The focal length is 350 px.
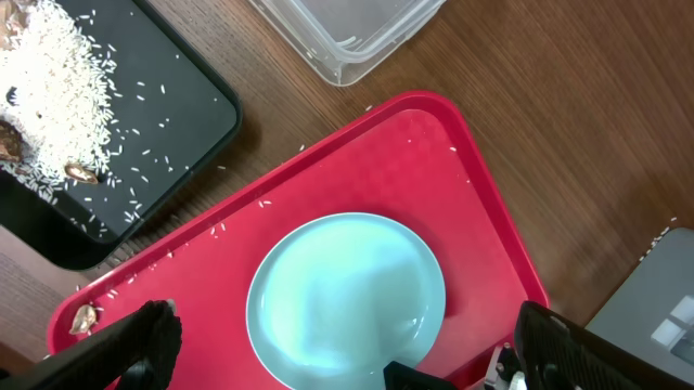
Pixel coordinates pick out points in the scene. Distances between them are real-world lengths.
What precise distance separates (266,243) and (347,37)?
0.20 meters

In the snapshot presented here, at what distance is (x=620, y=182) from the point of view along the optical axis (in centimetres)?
37.6

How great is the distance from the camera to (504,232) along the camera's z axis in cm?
35.1

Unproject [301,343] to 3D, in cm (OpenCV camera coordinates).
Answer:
(-4.4, 14.2, 33.6)

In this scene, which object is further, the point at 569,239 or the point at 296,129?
the point at 569,239

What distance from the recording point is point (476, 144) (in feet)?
1.12

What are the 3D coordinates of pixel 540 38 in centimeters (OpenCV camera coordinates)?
(18.5, -15.2, 33.6)

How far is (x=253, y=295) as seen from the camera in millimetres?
316

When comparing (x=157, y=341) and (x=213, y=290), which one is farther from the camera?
(x=213, y=290)

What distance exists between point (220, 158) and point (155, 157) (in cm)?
5.2

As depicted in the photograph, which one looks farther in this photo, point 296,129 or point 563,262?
point 563,262

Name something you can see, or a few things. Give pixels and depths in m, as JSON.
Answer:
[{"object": "brown food scrap", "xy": [84, 317], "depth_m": 0.305}]

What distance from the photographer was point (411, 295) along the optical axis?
35.0cm

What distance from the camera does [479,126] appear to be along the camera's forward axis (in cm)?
34.0

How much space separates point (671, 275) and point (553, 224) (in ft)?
0.43

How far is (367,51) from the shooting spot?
1.001 feet

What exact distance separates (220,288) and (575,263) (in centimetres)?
37.1

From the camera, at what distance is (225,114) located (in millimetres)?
296
